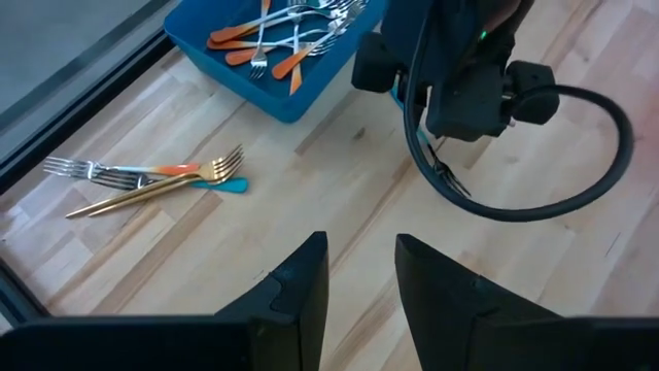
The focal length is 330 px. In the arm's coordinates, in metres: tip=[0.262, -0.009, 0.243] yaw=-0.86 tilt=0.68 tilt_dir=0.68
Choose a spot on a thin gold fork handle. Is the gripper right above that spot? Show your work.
Thin gold fork handle: pixel (170, 180)
Going straight down, the gripper lands at: (338, 287)
Gap right in the picture ~ -0.193 m
Gap up in the picture ~ 0.117 m
Picture right, in the arm's axes = (cos(yaw), sin(yaw)) = (cos(-0.86), sin(-0.86)) = (0.652, -0.758)
Picture up, in the arm's axes = (-sin(yaw), cos(yaw)) = (0.758, 0.652)
Move = gap right * picture right + gap up * picture up = -0.193 * (0.652, -0.758) + 0.117 * (0.758, 0.652) = (-0.037, 0.223) m
Target = tip + move = (0.262, -0.009) + (-0.037, 0.223) = (0.225, 0.214) m
Distance to move = sqrt((-0.037)**2 + 0.223**2) = 0.226 m
Lined up (within 0.02 m)? 0.226 >= 0.02, so no
